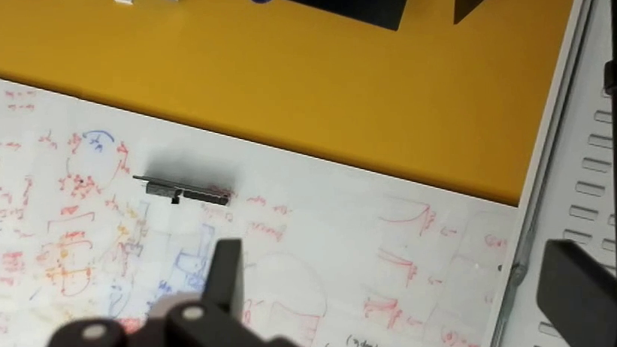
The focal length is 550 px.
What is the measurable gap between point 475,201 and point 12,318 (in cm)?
160.4

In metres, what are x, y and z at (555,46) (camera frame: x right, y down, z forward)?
(0.658, -0.338, 1.519)

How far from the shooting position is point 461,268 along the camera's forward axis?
1.496 metres

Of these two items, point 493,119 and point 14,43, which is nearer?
point 493,119

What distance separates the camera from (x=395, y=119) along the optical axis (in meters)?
1.635

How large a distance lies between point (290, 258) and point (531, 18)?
953 millimetres

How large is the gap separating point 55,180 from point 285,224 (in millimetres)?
880

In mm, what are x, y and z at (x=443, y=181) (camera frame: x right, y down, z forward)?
(378, 23, 1565)

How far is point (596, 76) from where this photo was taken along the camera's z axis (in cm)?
118.7

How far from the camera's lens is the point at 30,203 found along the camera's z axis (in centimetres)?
194.7

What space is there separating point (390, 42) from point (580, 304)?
159.5cm

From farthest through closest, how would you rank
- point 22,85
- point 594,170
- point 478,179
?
point 22,85 → point 478,179 → point 594,170

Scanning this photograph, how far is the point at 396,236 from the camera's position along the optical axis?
5.127 ft

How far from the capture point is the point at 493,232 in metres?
1.483

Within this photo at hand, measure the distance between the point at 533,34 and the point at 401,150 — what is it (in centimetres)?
46.7

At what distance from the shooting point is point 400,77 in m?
1.646

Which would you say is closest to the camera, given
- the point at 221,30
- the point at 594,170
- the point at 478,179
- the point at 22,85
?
the point at 594,170

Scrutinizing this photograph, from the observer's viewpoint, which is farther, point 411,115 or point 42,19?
point 42,19

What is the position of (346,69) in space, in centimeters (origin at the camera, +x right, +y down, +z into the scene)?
(11.3, -31.6, 170.4)

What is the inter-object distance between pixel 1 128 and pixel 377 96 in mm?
1415

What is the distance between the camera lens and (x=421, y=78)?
1627 mm

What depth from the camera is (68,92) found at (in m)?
2.011

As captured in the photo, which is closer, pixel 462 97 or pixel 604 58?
pixel 604 58
